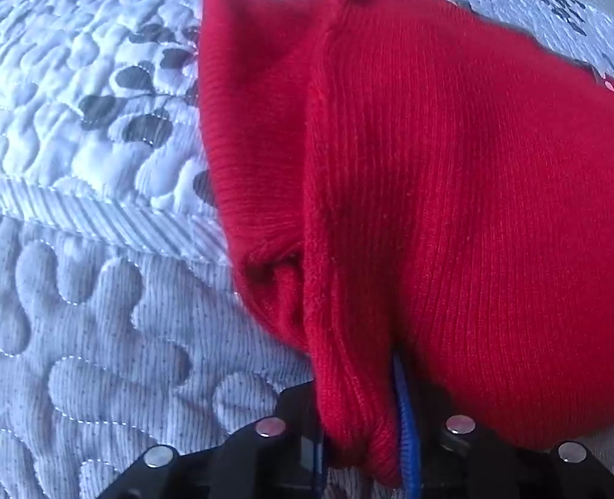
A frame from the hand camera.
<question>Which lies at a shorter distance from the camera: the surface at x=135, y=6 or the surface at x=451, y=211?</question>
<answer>the surface at x=451, y=211</answer>
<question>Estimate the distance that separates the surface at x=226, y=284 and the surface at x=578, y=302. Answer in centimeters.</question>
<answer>13.8cm</answer>
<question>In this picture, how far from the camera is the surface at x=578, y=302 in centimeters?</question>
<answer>12.1cm</answer>
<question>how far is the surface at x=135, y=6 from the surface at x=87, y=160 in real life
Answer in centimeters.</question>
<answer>12.4cm</answer>
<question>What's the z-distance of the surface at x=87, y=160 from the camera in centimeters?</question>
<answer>12.5cm</answer>
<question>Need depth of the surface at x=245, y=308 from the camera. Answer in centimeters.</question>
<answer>11.3cm</answer>
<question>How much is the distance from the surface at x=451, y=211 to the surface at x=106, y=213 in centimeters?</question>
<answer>12.4cm</answer>
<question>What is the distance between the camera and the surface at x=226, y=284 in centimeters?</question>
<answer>11.7cm</answer>
